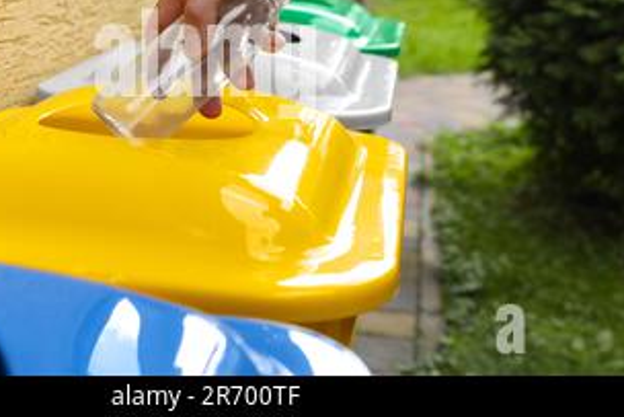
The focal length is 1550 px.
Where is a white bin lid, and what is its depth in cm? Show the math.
Position in the image: (290, 74)
Endpoints: (48, 79), (397, 83)
Size in the image = sqrt((397 - 48)^2 + (83 - 79)^2) = 349 px
Real size ≈ 33.6 cm
Depth = focal length * real size / size in the image = 1550 * 33.6 / 349 = 149.2 cm
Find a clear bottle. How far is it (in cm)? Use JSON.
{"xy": [189, 68], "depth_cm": 114.7}
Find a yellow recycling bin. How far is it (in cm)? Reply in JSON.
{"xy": [150, 208], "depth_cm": 103.7}
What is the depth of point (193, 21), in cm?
109.9
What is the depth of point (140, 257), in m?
1.02
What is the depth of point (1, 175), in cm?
106.5
